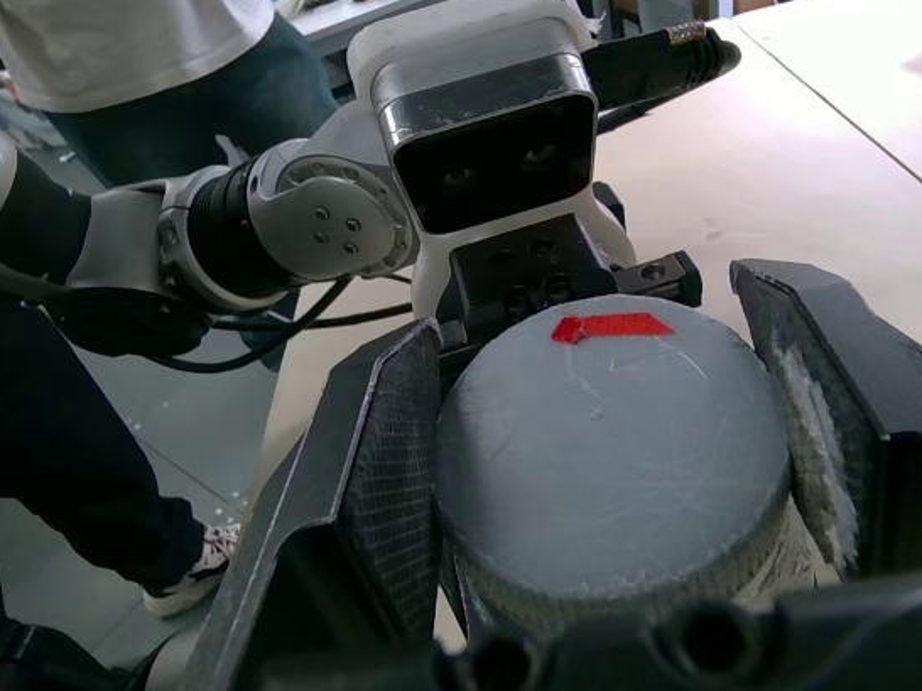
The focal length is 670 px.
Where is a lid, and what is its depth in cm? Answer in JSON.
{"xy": [613, 455], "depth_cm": 8.2}
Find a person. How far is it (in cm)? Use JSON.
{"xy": [149, 0], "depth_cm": 93.9}
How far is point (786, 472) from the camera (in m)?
0.077
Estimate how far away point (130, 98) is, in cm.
99.9
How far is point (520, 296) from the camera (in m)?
0.156
